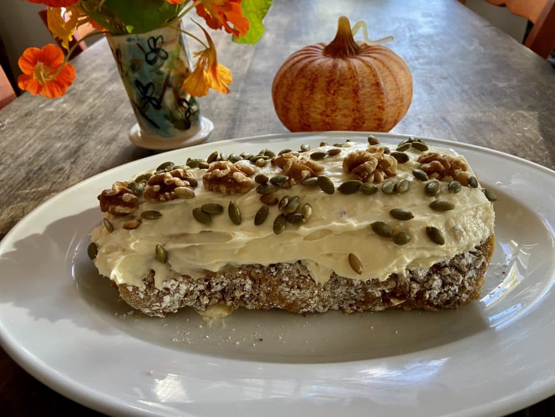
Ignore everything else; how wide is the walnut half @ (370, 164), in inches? About 0.9 inches across.
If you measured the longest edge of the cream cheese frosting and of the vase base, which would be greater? That's the cream cheese frosting.
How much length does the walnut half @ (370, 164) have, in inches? Somewhere around 1.3 inches.
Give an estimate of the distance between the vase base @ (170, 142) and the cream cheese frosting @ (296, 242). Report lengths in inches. Around 8.8 inches.
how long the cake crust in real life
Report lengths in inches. It measures roughly 8.5 inches.
